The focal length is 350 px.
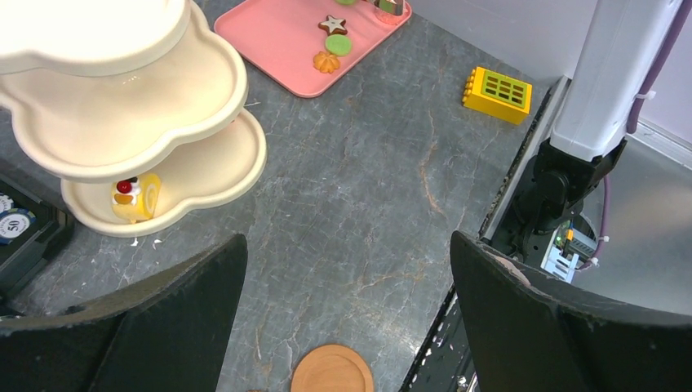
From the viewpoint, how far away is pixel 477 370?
11.8 cm

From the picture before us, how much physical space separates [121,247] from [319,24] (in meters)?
0.456

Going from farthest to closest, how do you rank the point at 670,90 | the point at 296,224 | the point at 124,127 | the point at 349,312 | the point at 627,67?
1. the point at 670,90
2. the point at 296,224
3. the point at 349,312
4. the point at 124,127
5. the point at 627,67

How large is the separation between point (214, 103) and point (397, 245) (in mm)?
275

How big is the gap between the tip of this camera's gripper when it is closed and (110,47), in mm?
217

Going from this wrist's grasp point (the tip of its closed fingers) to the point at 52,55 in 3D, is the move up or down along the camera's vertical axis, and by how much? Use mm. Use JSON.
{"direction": "up", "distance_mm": 110}

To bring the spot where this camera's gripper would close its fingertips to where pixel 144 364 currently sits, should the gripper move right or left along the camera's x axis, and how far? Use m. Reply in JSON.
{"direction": "left", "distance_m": 0.042}

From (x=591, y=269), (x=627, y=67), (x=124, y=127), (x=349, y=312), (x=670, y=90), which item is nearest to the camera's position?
(x=627, y=67)

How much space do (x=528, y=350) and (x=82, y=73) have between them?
0.971 ft

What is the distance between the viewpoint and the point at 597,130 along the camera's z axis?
0.349 m

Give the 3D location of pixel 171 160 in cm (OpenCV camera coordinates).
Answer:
(-23.8, -4.9, 46.6)

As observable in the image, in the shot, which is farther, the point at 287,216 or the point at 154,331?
the point at 287,216

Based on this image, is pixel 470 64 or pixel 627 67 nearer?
pixel 627 67

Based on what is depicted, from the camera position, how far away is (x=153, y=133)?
0.338 metres

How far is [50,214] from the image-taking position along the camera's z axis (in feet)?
1.209

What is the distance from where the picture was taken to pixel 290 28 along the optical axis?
59.6cm

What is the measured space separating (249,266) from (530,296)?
0.385m

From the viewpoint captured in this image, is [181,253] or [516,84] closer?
[181,253]

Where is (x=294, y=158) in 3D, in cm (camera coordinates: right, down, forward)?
(-7.9, -5.5, 49.5)

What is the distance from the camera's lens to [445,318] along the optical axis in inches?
16.92

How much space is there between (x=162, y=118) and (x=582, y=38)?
64.8 cm

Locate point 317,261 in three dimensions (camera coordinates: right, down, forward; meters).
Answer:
(-0.043, 0.080, 0.439)

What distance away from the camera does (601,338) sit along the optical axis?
59 millimetres

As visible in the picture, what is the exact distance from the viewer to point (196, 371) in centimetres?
10.0

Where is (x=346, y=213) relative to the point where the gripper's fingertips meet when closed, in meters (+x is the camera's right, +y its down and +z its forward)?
(-0.005, 0.003, 0.322)

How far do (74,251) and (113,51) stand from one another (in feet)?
0.930

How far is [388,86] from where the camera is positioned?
575 mm
